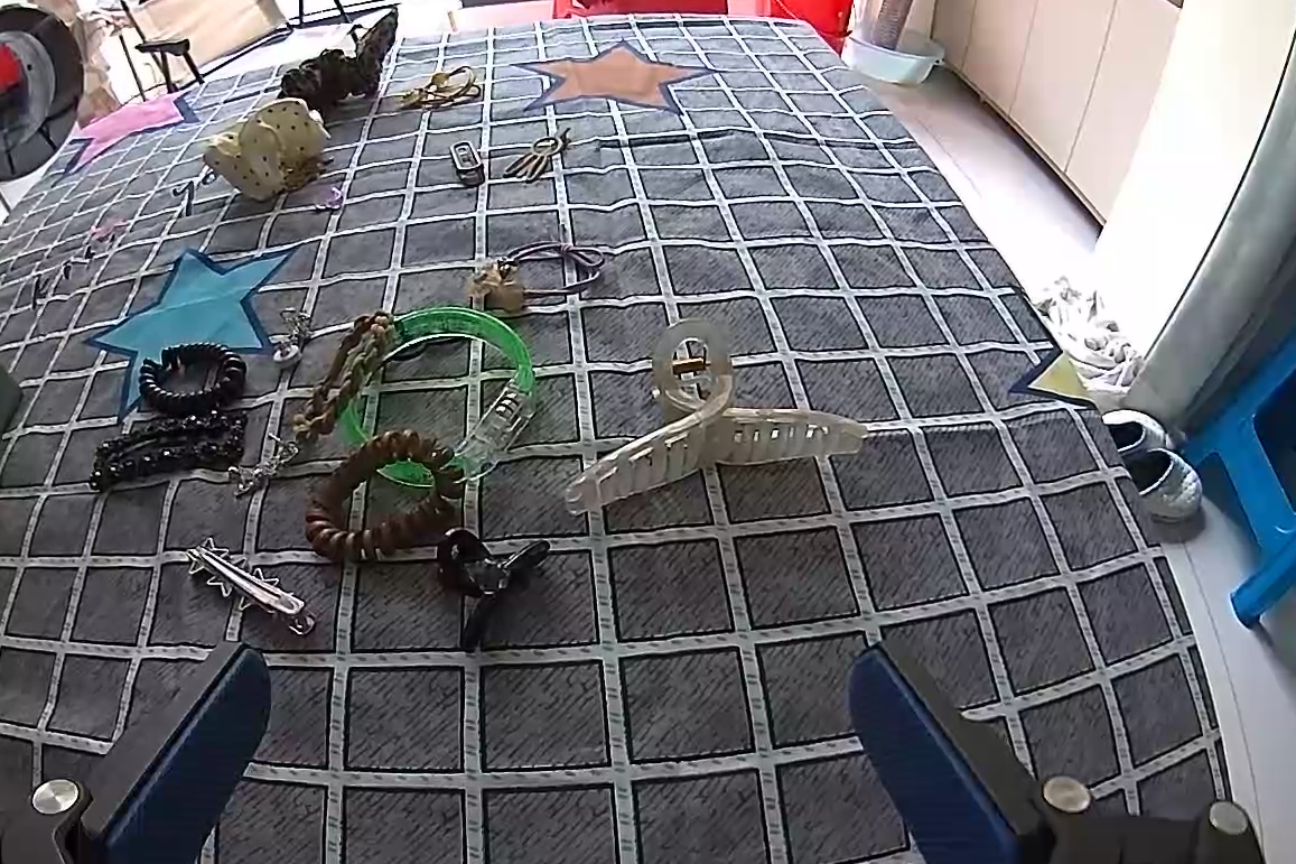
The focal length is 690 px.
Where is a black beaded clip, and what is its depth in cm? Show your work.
Location: (473, 569)
Endpoints: (438, 546), (504, 594)
Span in the image = sqrt((504 - 438)**2 + (594 - 546)**2) = 82 px
True span ~ 2.5 cm
Distance from the camera = focal length * true span / span in the image = 690 * 2.5 / 82 = 21.0 cm
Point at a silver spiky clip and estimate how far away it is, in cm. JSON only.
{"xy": [212, 559], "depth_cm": 22.8}
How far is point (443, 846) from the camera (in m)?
0.172
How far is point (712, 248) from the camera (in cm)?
31.9
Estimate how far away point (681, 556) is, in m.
0.224
